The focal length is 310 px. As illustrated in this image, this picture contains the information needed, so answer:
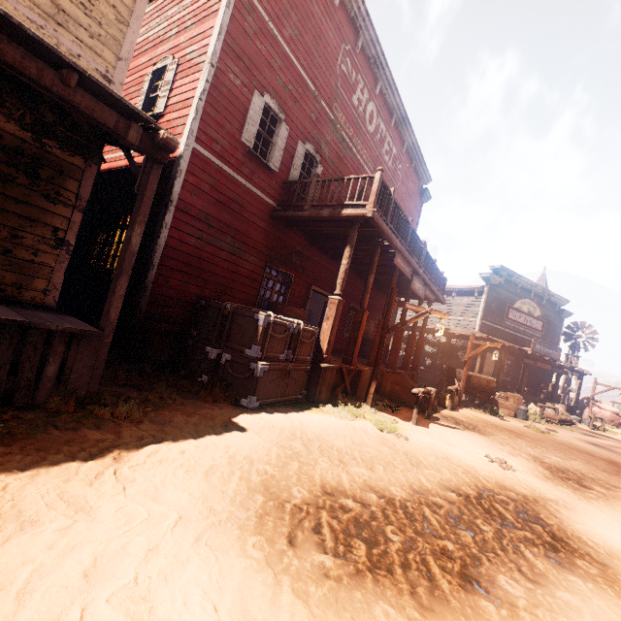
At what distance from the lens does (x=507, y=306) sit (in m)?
21.6

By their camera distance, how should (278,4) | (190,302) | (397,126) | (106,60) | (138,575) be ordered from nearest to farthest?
(138,575), (106,60), (190,302), (278,4), (397,126)

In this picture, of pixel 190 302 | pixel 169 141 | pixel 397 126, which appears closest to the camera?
pixel 169 141

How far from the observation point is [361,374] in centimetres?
931

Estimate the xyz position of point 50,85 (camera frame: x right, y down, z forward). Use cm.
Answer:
(-267, -231, 320)

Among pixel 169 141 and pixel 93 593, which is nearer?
pixel 93 593

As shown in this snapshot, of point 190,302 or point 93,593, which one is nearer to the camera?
point 93,593

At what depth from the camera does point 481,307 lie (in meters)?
20.4

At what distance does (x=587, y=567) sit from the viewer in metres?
3.29

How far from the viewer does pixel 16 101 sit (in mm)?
4445

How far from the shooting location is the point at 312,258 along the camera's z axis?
11281 millimetres

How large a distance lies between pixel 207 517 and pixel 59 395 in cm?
273

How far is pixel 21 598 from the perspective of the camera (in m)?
1.60

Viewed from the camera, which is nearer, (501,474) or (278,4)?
(501,474)

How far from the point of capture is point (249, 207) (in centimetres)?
846

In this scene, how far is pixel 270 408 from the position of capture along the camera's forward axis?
6.07 meters

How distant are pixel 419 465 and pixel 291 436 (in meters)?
2.17

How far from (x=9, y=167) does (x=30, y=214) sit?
26.3 inches

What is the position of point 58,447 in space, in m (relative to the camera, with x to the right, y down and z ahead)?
(-2.42, 1.32, 2.98)

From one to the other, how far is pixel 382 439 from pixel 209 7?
10400mm

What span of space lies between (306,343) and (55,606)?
5817 mm

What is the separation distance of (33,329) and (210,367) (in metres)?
3.19

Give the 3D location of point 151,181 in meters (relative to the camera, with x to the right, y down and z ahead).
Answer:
(-2.23, -1.81, 4.37)
